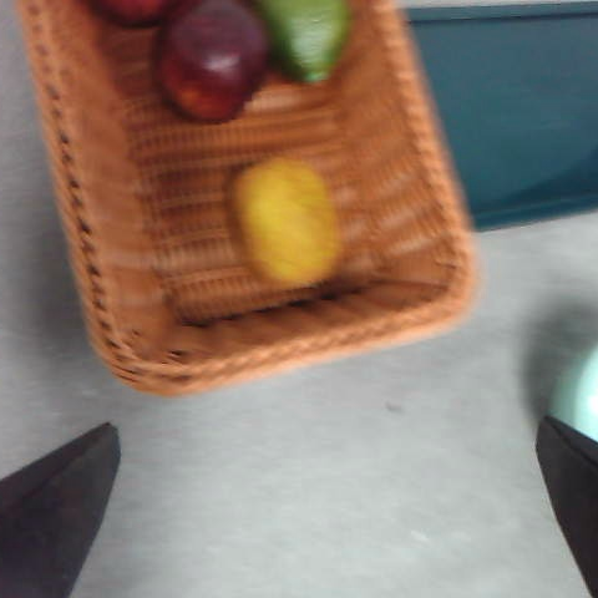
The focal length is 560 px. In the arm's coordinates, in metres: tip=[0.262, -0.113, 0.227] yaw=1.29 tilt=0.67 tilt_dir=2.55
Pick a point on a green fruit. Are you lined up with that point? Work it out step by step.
Green fruit: at (309, 30)
Spot straight below the gripper: (244, 451)
Gap right in the image ~ 0.021 m
Gap up in the image ~ 0.226 m
Image right, in the arm's axes = (cos(yaw), sin(yaw)) = (cos(1.29), sin(1.29)) = (0.277, 0.961)
Image up, in the arm's axes = (-sin(yaw), cos(yaw)) = (-0.961, 0.277)
Move = gap right * image right + gap up * image up = 0.021 * (0.277, 0.961) + 0.226 * (-0.961, 0.277) = (-0.211, 0.083) m
Target = tip + move = (0.262, -0.113) + (-0.211, 0.083) = (0.051, -0.030) m
Length of the move = sqrt((-0.211)**2 + 0.083**2) = 0.227 m
Lined up (within 0.02 m)? 0.227 >= 0.02, so no
